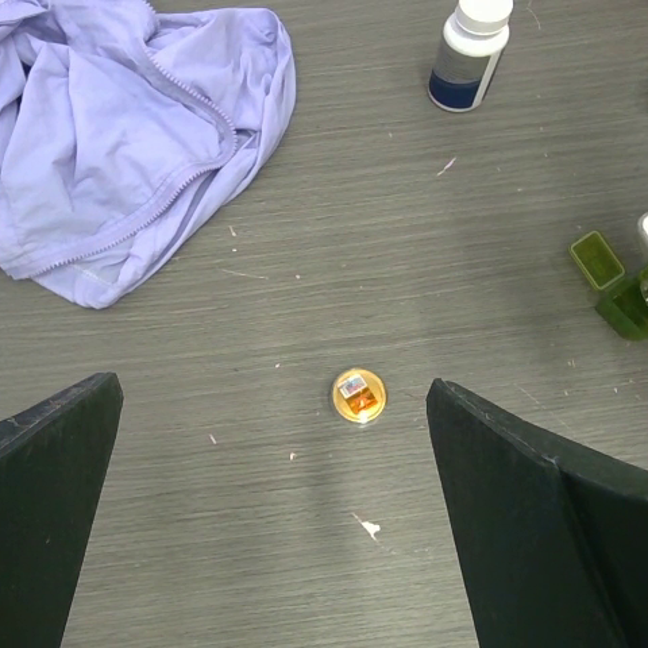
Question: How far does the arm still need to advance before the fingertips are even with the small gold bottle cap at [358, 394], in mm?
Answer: About 111 mm.

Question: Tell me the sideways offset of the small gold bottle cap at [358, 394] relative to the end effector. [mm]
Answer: Right by 55 mm.

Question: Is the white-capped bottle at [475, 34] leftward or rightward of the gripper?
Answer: Right.

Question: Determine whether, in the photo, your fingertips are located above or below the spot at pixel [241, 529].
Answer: Above.

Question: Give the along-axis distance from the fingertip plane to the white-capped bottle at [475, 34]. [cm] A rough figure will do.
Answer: About 33 cm.

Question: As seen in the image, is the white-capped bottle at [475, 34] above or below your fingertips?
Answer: Above.

